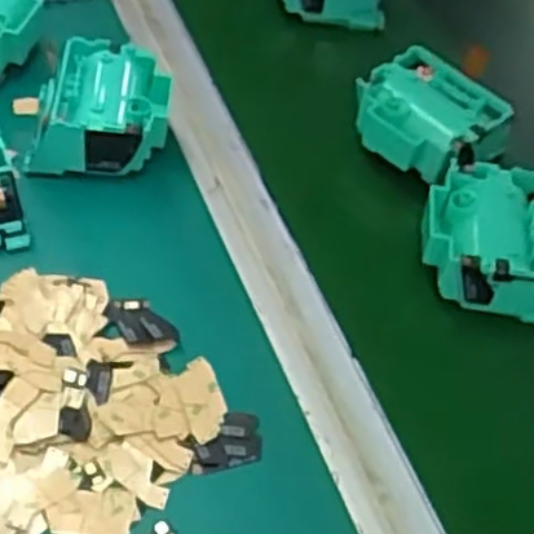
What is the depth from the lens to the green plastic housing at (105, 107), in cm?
50.0
